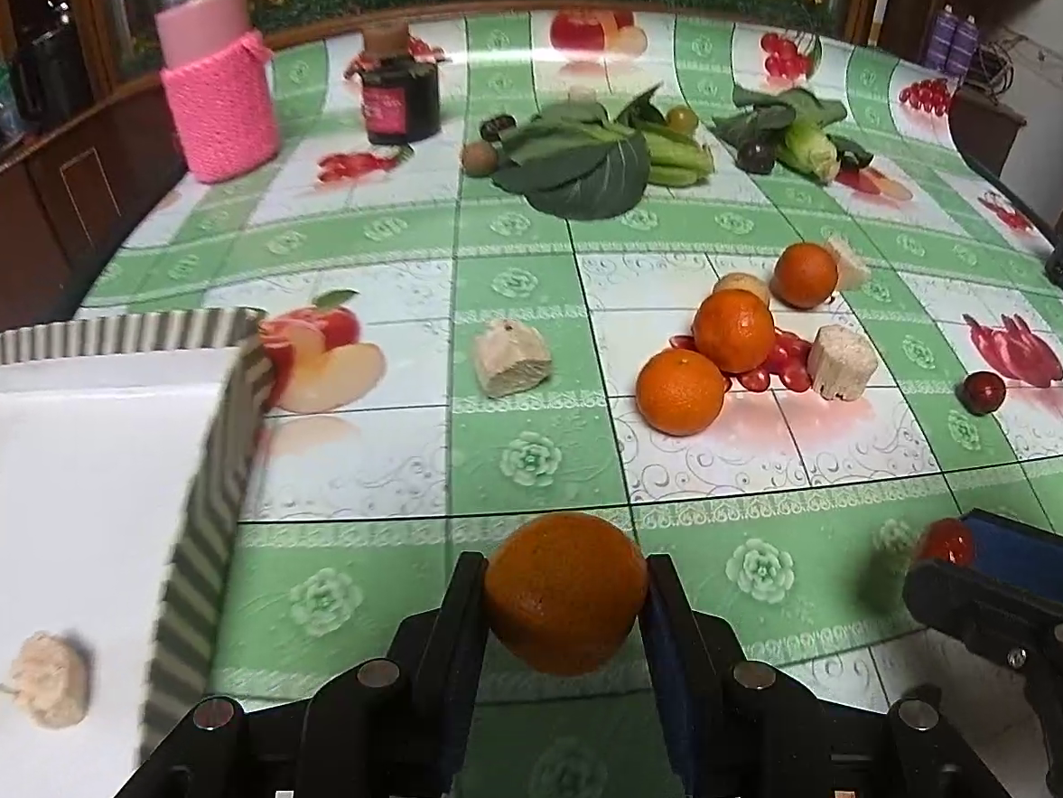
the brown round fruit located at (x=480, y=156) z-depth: 30 cm.
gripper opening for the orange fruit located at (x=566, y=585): 3 cm.
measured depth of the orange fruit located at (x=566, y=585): 10 cm.
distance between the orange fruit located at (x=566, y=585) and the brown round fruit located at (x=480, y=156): 29 cm.
